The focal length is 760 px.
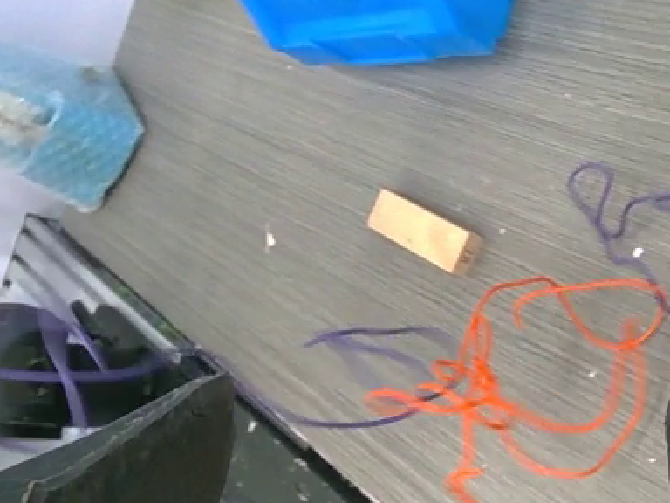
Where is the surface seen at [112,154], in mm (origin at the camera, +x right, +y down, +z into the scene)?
(-188, -82, 703)

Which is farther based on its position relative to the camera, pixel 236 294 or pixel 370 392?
pixel 236 294

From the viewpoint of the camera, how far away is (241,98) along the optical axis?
61.0cm

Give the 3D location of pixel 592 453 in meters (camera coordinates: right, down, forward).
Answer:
(0.122, 0.096, 0.338)

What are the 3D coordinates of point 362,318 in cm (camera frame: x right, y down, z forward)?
(1.8, 4.2, 46.8)

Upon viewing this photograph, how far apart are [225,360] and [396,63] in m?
0.24

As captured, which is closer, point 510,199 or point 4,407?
point 510,199

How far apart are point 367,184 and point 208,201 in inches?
6.79

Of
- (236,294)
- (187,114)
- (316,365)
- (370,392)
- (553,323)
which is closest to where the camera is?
(553,323)

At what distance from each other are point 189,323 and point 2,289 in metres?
0.35

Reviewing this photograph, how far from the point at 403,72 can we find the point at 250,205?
0.16 metres

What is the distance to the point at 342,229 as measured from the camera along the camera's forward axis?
49.7 cm

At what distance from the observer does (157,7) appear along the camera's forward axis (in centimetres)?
73.6

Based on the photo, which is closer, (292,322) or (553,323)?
(553,323)

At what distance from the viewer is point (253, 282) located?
0.55 m

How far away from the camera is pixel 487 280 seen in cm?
40.4

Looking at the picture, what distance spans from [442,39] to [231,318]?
265mm

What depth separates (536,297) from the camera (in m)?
0.38

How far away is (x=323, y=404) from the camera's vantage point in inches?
18.82

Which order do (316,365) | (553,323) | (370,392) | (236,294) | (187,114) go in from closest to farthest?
(553,323) → (370,392) → (316,365) → (236,294) → (187,114)

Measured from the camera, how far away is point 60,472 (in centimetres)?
10.0

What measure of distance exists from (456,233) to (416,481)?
0.458ft

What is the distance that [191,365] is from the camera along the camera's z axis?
585mm
